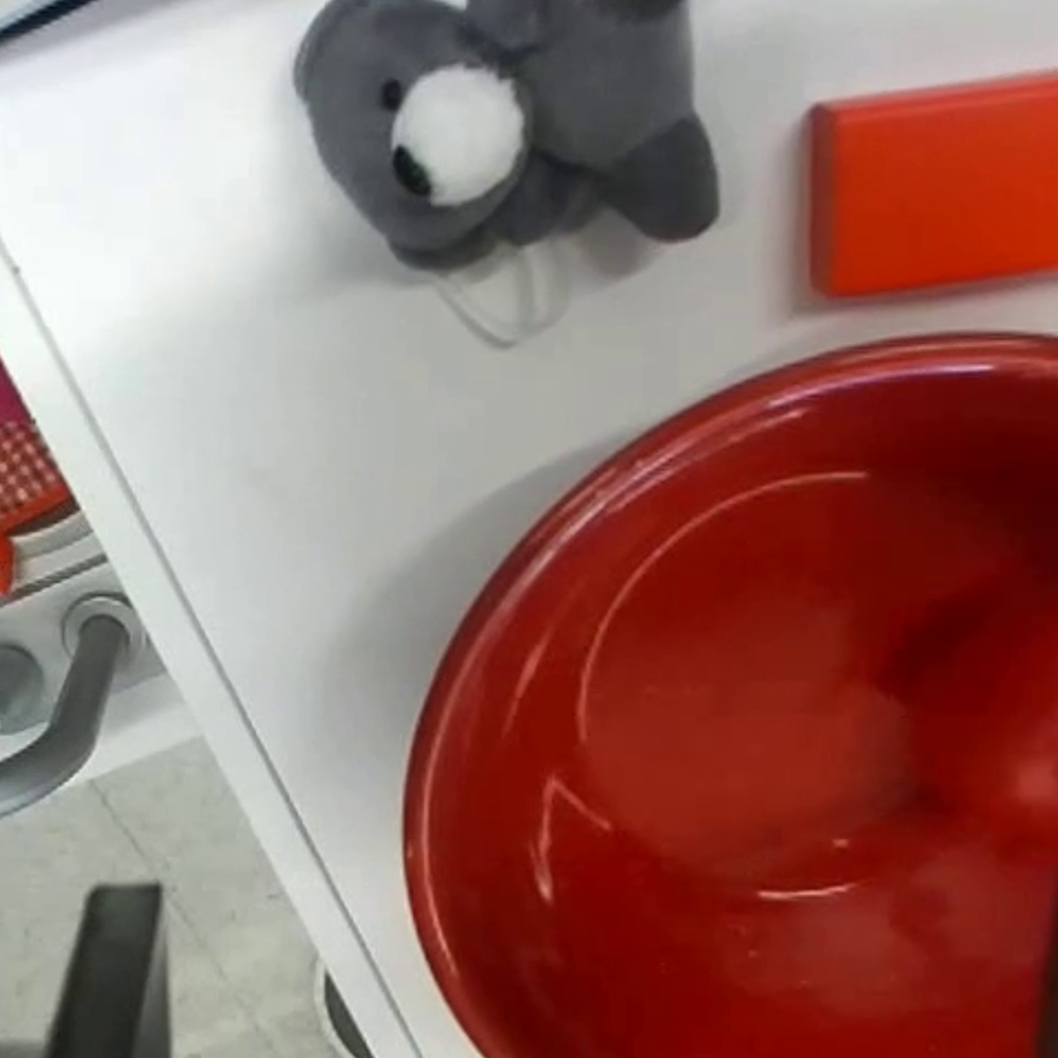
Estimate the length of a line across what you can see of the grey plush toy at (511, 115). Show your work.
True size ≈ 5.5 cm
Edge pixels: (315, 139), (692, 93)
Apparent size = √((692 - 315)² + (139 - 93)²) = 380 px
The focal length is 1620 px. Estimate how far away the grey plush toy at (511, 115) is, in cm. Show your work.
Distance = focal length × true size / apparent size = 1620 × 5.5 / 380 = 23.4 cm
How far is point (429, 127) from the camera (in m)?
0.222
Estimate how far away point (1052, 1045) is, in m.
0.160
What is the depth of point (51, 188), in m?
0.267
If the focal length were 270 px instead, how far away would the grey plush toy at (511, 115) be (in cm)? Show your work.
Distance = focal length × true size / apparent size = 270 × 5.5 / 380 = 3.9 cm
